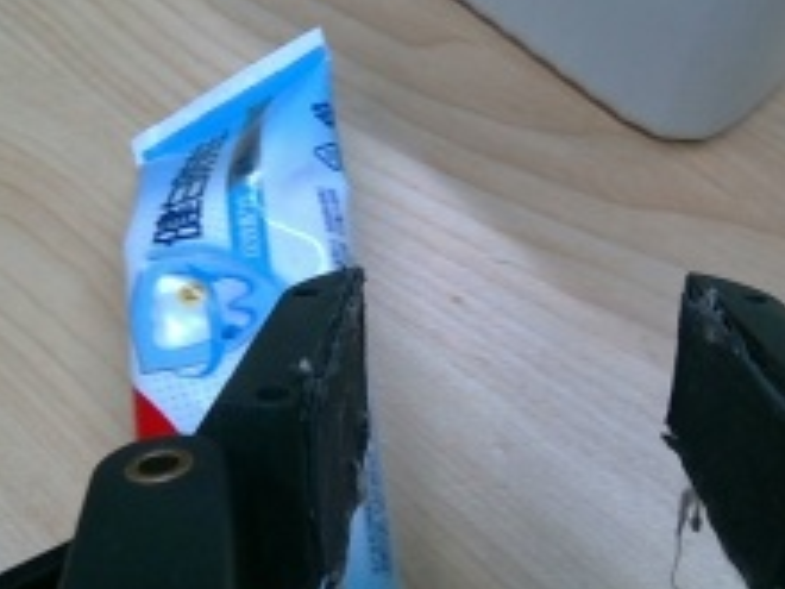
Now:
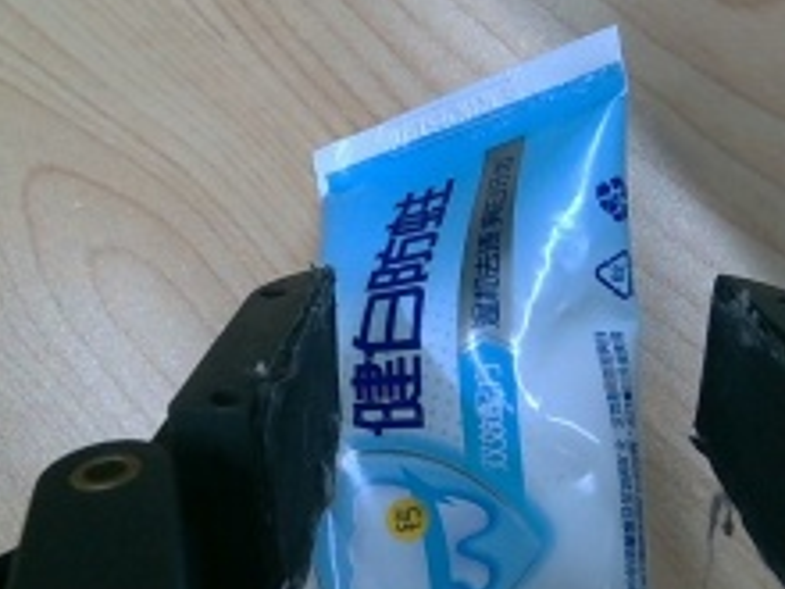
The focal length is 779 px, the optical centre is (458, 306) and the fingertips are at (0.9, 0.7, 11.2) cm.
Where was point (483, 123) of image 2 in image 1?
[243, 95]
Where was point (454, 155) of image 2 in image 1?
[227, 118]
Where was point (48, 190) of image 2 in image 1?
out of view
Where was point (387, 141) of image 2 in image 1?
[183, 120]
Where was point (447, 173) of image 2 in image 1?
[222, 128]
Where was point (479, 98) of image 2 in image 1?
[241, 81]
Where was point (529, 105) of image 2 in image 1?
[272, 78]
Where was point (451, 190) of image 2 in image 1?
[225, 134]
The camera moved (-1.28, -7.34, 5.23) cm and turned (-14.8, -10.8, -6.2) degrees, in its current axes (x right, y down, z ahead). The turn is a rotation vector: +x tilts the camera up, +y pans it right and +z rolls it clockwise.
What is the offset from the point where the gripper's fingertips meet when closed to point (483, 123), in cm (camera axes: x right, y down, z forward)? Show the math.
In image 1: (243, 95)
Lens distortion: small
With the camera's turn undone = (243, 95) rotated by (14.8, 10.8, 6.2) degrees = (417, -148)
Parallax in y = -148 - 123 = -271 px
Pixels from centre = -148 - 306 = -454 px
Depth = (focal length · move down - pixels from centre · move ahead) / parallax = (779 · (-7.34) - (-454) · 5.23) / (-271) = (-5717.86 - (-2374.42)) / (-271) = -3343.44 / (-271) = 12.3 cm
Right of the camera = (x - centre x) · depth / focal length = (483 - 458) · 12.3 / 779 = 0.4 cm
Down from the camera = (y - centre y) · depth / focal length = (123 - 306) · 12.3 / 779 = -2.9 cm
Offset = (right, down, depth) - fingertips = (0.4, -2.9, 12.3) - (0.9, 0.7, 11.2) = (-0.5, -3.6, 1.1) cm
Between the fingers? no
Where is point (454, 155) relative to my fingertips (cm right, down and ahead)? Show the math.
In image 1: (227, 118)
Lens distortion: small
With the camera's turn undone = (227, 118) rotated by (14.8, 10.8, 6.2) degrees = (399, -121)
Parallax in y = -121 - 155 = -276 px
Pixels from centre = -121 - 306 = -427 px
Depth = (focal length · move down - pixels from centre · move ahead) / parallax = (779 · (-7.34) - (-427) · 5.23) / (-276) = (-5717.86 - (-2233.21)) / (-276) = -3484.65 / (-276) = 12.6 cm
Right of the camera = (x - centre x) · depth / focal length = (454 - 458) · 12.6 / 779 = -0.1 cm
Down from the camera = (y - centre y) · depth / focal length = (155 - 306) · 12.6 / 779 = -2.4 cm
Offset = (right, down, depth) - fingertips = (-0.1, -2.4, 12.6) - (0.9, 0.7, 11.2) = (-1.0, -3.1, 1.4) cm
Between the fingers? no
